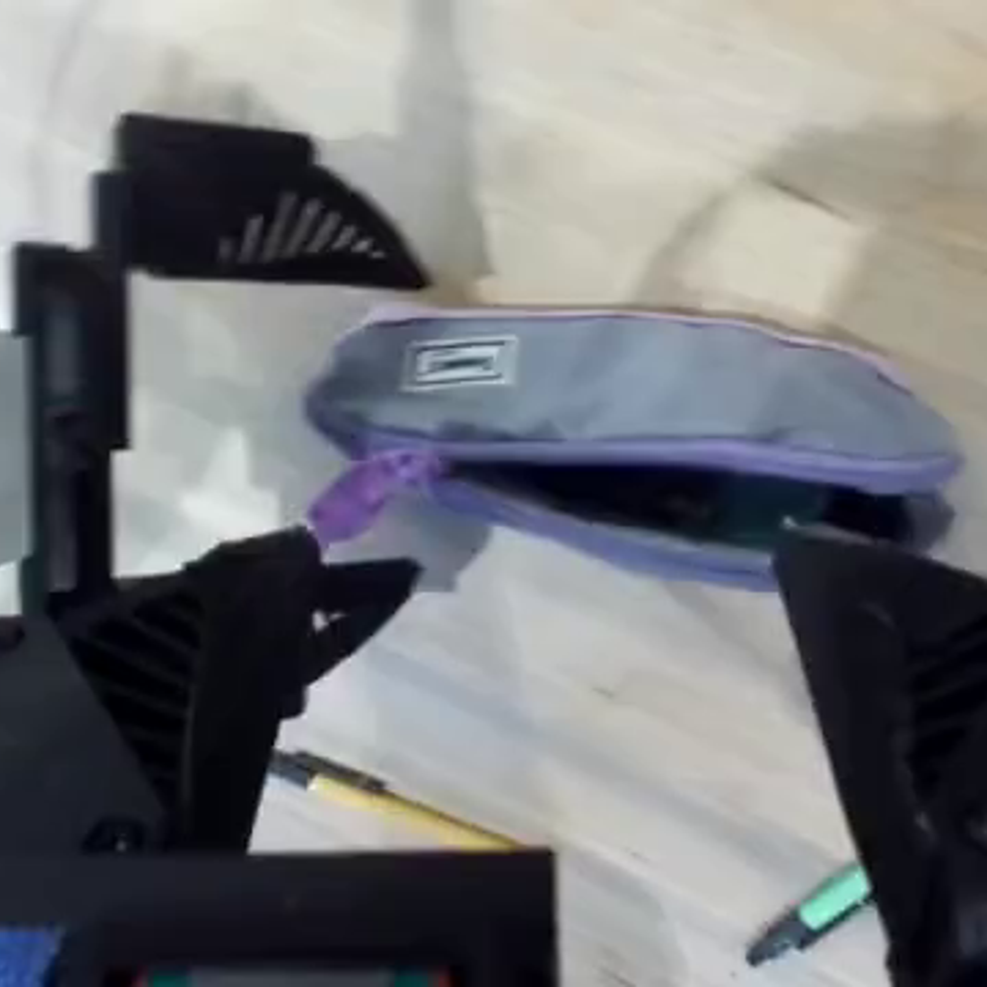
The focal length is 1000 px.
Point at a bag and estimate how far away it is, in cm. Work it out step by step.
Location: (656, 437)
Edges: (305, 405), (948, 476)
Size in the image = √((948 − 305)² + (476 − 405)²) = 647 px
True size ≈ 20.6 cm
Depth = focal length × true size ÷ size in the image = 1000 × 20.6 ÷ 647 = 31.8 cm
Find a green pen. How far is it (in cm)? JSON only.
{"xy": [840, 895], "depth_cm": 41.1}
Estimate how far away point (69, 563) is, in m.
0.256
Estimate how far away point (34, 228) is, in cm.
43.2
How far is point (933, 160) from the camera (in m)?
0.345
